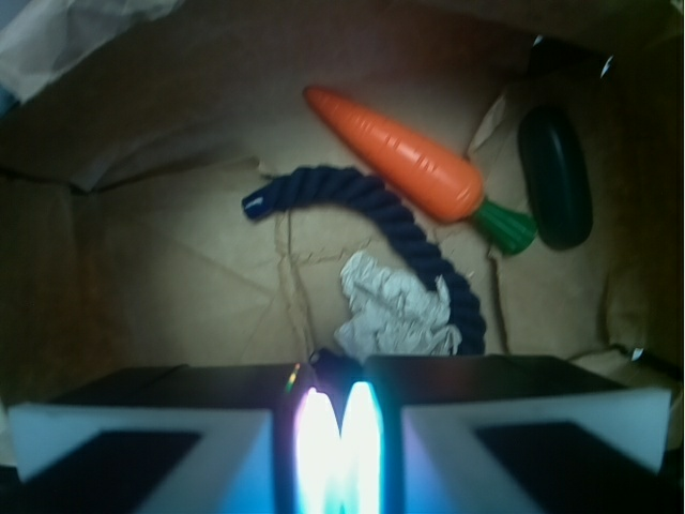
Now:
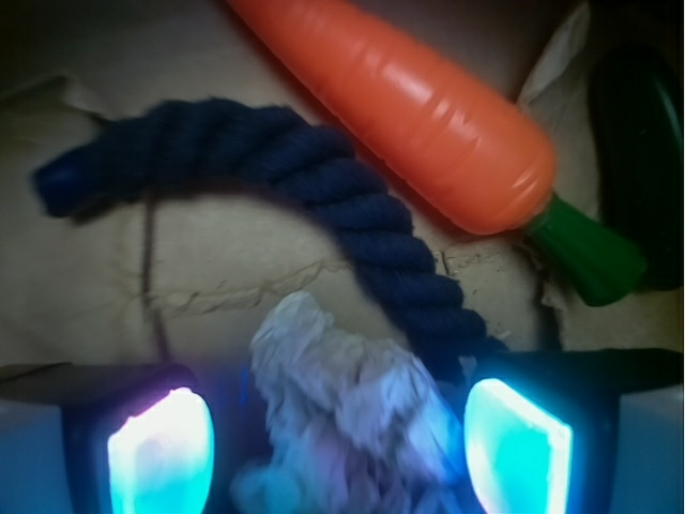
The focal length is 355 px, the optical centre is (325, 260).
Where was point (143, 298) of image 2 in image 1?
[289, 256]
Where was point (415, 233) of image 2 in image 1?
[416, 221]
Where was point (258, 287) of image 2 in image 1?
[341, 249]
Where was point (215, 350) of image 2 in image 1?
[322, 280]
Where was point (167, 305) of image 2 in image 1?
[298, 259]
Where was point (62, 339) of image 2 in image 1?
[251, 276]
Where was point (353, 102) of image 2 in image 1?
[383, 162]
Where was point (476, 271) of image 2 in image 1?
[453, 239]
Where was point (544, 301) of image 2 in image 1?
[489, 255]
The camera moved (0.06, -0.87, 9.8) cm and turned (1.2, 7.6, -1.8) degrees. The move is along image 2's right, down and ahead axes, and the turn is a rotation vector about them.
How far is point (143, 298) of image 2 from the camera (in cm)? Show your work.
Same point in image 1: (289, 256)
Lens distortion: small
Corrected for the turn = (289, 256) rotated by (-1.2, -7.6, 1.8) degrees = (241, 262)
Parallax in x = 241 - 143 = 98 px
Pixels from centre = 241 - 325 = -84 px
Depth = (focal length × move right - pixels from centre × move ahead) / parallax = (355 × 0.06 - (-84) × 9.8) / 98 = (21.3 - (-823.2)) / 98 = 844.5 / 98 = 8.6 cm
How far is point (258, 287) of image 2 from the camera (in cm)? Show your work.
Same point in image 1: (341, 249)
Lens distortion: small
Corrected for the turn = (341, 249) rotated by (-1.2, -7.6, 1.8) degrees = (294, 256)
Parallax in x = 294 - 258 = 36 px
Pixels from centre = 294 - 325 = -31 px
Depth = (focal length × move right - pixels from centre × move ahead) / parallax = (355 × 0.06 - (-31) × 9.8) / 36 = (21.3 - (-303.8)) / 36 = 325.1 / 36 = 9.0 cm
